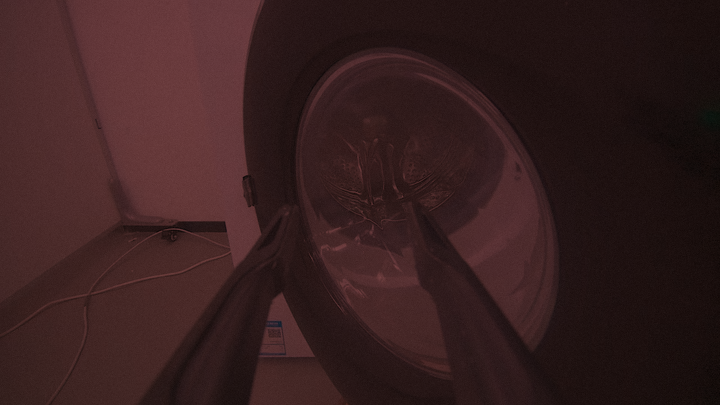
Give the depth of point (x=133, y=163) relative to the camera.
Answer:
103.1 cm
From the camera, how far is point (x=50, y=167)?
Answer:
81.5 cm
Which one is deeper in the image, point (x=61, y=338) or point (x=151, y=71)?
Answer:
Point (x=151, y=71)
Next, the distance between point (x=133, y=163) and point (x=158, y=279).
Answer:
46.4 cm
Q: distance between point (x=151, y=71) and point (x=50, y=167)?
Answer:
43.4 cm
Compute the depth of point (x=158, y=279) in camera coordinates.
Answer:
89.5 cm
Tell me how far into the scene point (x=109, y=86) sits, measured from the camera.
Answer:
91.7 cm
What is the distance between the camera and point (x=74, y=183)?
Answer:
89.7 cm
